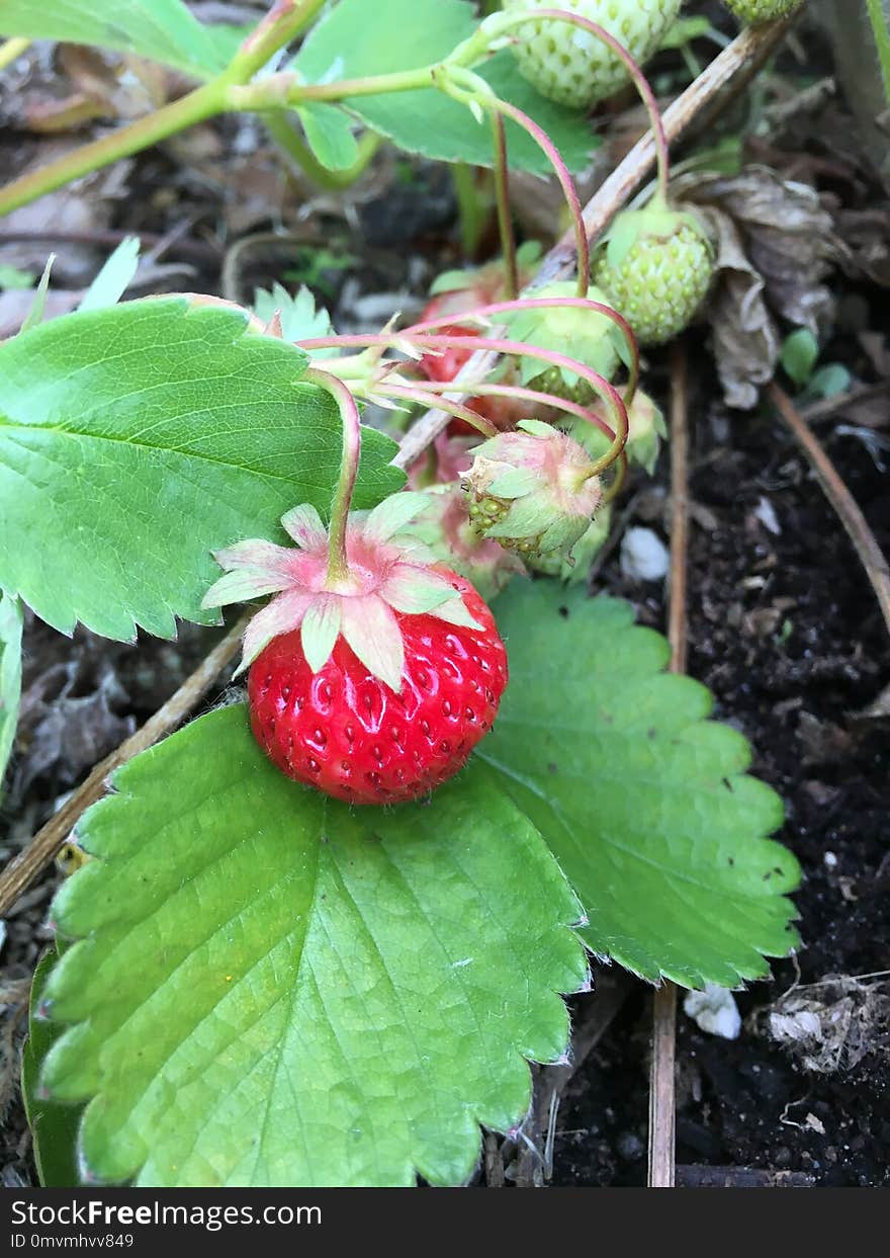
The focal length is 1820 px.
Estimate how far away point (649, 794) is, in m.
0.180
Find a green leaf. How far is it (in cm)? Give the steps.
Pixel: (300, 974)
Endpoints: (52, 978), (584, 974)
Apparent span = √((584 - 52)² + (978 - 974)²) = 532 px
Physical span ≈ 4.6 cm
Depth = focal length · physical span / apparent span = 1820 · 4.6 / 532 = 15.7 cm
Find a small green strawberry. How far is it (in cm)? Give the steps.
Pixel: (655, 269)
Endpoints: (653, 197), (656, 343)
Apparent span = √((656 - 653)² + (343 - 197)²) = 146 px
Physical span ≈ 1.5 cm
Depth = focal length · physical span / apparent span = 1820 · 1.5 / 146 = 18.7 cm
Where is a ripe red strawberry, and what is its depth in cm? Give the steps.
Pixel: (363, 656)
Endpoints: (285, 515), (434, 786)
Apparent span = √((434 - 285)² + (786 - 515)²) = 309 px
Physical span ≈ 2.6 cm
Depth = focal length · physical span / apparent span = 1820 · 2.6 / 309 = 15.3 cm
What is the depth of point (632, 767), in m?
0.182
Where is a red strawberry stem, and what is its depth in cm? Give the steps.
Pixel: (501, 347)
Endpoints: (294, 342), (626, 410)
Apparent span = √((626 - 294)² + (410 - 342)²) = 339 px
Physical span ≈ 2.9 cm
Depth = focal length · physical span / apparent span = 1820 · 2.9 / 339 = 15.6 cm
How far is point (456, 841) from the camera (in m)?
0.167
